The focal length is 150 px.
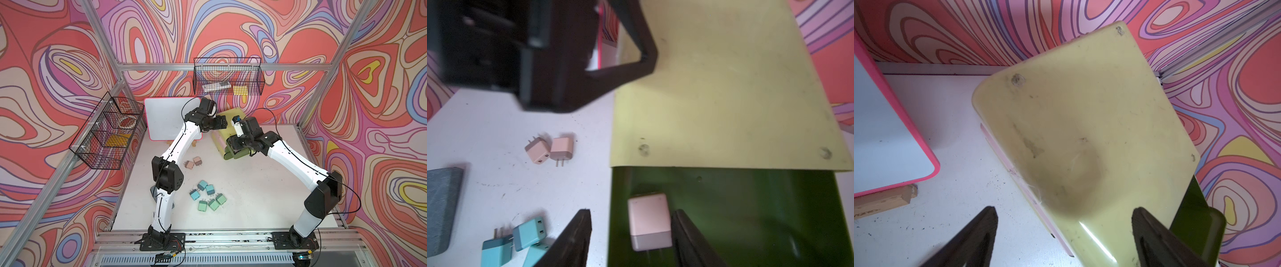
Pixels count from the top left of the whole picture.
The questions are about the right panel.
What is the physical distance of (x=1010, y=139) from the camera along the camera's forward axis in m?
0.10

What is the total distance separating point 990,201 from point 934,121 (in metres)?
0.17

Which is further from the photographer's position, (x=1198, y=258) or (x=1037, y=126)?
(x=1037, y=126)

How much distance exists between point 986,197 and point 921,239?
10.0 centimetres

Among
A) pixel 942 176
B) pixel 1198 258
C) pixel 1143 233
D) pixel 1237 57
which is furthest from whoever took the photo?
pixel 1237 57

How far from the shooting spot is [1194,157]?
0.20 m

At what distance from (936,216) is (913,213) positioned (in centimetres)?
3.1

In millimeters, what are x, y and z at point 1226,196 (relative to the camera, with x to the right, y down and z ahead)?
(553, 214, 520)

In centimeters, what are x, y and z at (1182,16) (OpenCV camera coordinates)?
(28.6, -26.8, 37.0)

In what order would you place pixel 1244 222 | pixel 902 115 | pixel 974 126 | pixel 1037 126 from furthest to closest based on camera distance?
pixel 1244 222 → pixel 974 126 → pixel 902 115 → pixel 1037 126

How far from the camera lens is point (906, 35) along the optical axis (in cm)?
24.4

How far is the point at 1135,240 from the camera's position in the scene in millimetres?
94

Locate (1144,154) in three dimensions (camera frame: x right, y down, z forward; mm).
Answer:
(76, 21, 149)

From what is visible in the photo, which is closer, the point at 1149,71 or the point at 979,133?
the point at 1149,71

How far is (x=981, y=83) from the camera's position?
102 millimetres

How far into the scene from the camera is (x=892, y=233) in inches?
8.76

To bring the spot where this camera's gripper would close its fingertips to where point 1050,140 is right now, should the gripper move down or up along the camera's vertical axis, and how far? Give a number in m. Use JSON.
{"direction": "up", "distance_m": 0.044}

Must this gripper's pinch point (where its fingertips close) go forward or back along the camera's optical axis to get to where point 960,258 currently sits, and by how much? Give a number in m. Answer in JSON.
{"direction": "back", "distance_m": 0.033}

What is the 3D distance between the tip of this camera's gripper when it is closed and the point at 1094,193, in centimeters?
3.1

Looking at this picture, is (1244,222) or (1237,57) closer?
(1237,57)

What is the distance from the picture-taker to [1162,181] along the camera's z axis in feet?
0.51

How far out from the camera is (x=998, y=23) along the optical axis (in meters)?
0.27

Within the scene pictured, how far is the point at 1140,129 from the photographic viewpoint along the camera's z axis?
0.504ft

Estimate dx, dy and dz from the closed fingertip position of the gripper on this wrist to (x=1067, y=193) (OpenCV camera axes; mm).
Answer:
(0, -8, 16)

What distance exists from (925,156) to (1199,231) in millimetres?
388

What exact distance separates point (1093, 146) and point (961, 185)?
26.8cm

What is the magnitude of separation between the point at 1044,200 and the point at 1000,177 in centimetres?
22.4
